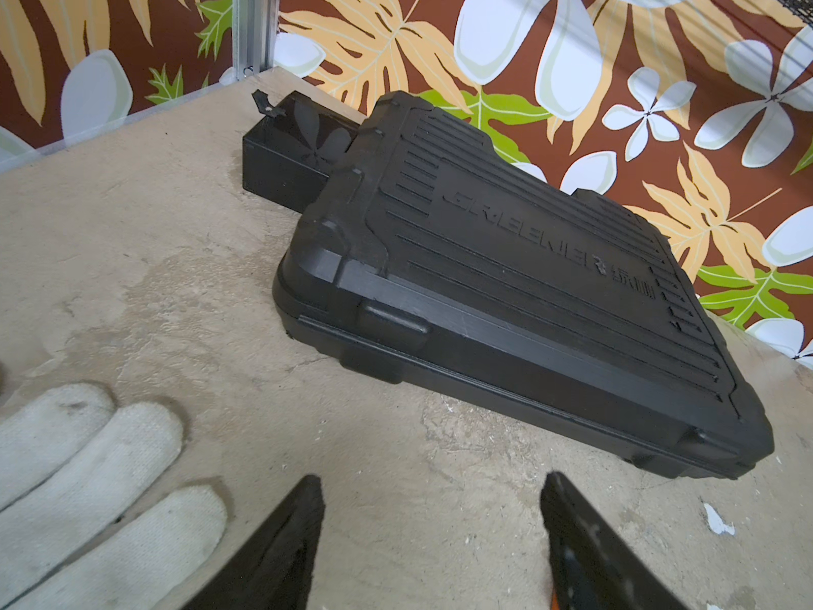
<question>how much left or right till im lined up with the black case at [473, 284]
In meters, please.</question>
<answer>0.02 m to the right</answer>
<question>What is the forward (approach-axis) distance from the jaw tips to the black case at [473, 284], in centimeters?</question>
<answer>13 cm</answer>
